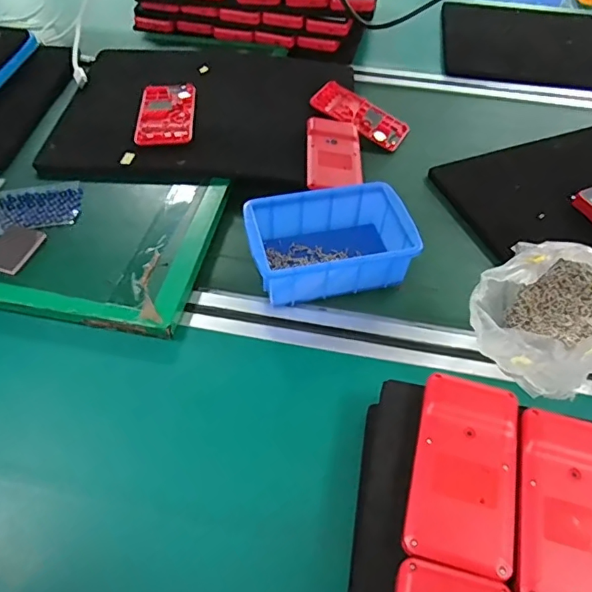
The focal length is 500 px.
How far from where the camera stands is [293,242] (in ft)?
1.632

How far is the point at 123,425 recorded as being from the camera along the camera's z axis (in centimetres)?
40.3

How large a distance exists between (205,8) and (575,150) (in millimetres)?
556

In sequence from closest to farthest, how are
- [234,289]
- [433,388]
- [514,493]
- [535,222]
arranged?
[514,493] < [433,388] < [234,289] < [535,222]

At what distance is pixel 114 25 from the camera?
79.2 centimetres

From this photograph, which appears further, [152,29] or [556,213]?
[152,29]

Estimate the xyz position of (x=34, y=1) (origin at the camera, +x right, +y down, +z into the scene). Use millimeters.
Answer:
(-441, -498, 843)

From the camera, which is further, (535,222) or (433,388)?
(535,222)

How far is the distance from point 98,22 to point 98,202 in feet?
1.504

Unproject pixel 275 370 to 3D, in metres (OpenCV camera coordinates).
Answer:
(-0.017, 0.062, 0.414)

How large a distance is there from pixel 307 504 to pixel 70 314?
0.254 m

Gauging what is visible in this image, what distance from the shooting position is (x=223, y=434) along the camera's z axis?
0.396 m

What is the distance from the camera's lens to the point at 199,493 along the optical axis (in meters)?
0.377

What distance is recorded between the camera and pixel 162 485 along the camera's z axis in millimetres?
379

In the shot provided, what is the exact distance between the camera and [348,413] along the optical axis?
1.279 feet

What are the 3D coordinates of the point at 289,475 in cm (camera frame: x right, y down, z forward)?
(-0.5, 13.4, 37.5)

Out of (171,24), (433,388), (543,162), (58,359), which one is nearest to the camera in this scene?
(433,388)

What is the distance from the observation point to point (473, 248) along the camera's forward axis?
515mm

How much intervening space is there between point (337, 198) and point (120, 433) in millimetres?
289

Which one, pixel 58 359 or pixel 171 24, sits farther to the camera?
pixel 171 24

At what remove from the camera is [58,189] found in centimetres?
52.2

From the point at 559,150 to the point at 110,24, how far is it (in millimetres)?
694

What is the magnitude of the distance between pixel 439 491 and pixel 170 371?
23.0cm
